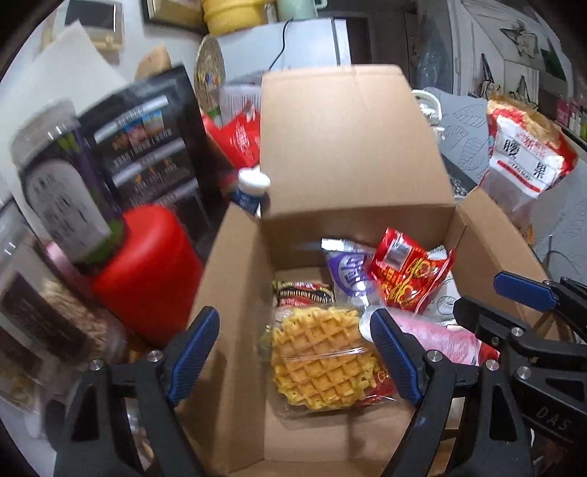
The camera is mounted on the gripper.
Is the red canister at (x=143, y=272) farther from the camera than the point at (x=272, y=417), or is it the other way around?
The point at (x=272, y=417)

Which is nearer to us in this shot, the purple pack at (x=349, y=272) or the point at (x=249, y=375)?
The point at (x=249, y=375)

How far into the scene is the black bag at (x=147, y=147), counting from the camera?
Roughly 7.0 inches

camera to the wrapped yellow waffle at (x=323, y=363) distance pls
Roughly 6.0 inches

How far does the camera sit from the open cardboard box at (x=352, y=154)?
Roughly 9.4 inches

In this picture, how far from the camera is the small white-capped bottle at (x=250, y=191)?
Roughly 8.5 inches

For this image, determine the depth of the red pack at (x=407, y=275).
Roughly 7.8 inches

